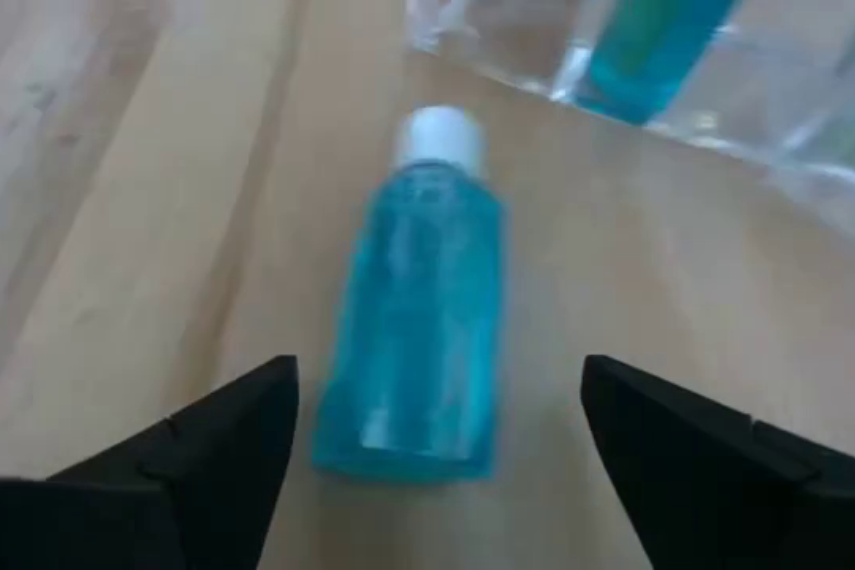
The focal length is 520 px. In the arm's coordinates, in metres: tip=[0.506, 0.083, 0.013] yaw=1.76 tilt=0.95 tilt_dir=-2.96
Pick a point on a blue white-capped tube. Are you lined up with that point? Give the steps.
Blue white-capped tube: pixel (412, 331)
Going straight down, the gripper lands at: (440, 376)
Offset right in the picture ≈ -0.007 m
Offset up in the picture ≈ 0.002 m
Picture right, in the arm's axes = (cos(yaw), sin(yaw)) = (cos(1.76), sin(1.76)) = (-0.188, 0.982)
Picture up, in the arm's axes = (-sin(yaw), cos(yaw)) = (-0.982, -0.188)
Move = offset right × picture right + offset up × picture up = -0.007 × (-0.188, 0.982) + 0.002 × (-0.982, -0.188) = (-0.001, -0.007) m
Target = tip + move = (0.506, 0.083) + (-0.001, -0.007) = (0.505, 0.076) m
Length of the move = √((-0.001)² + (-0.007)²) = 0.007 m
Lined up (within 0.02 m)? 0.007 < 0.02, so yes
